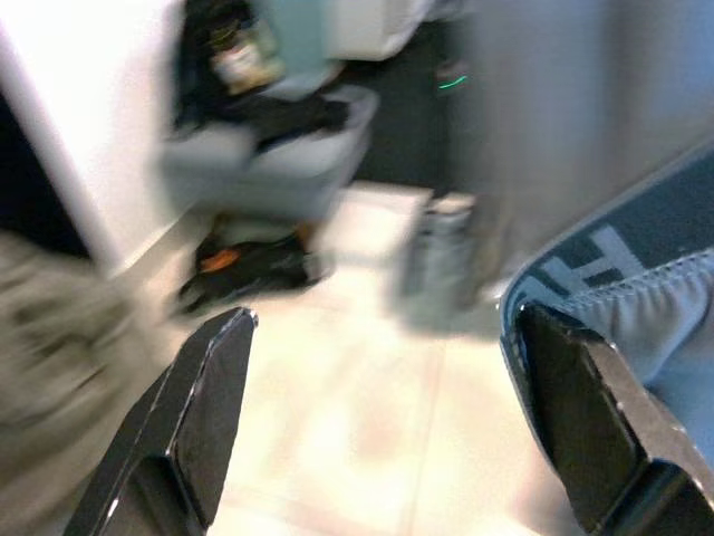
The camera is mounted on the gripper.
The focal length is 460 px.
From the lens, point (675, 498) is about 6 cm away.
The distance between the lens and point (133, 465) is 6 cm.
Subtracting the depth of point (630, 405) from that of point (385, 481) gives 80 cm.
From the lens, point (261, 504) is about 84 cm away.
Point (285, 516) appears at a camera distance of 83 cm.
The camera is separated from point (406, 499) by 85 cm.
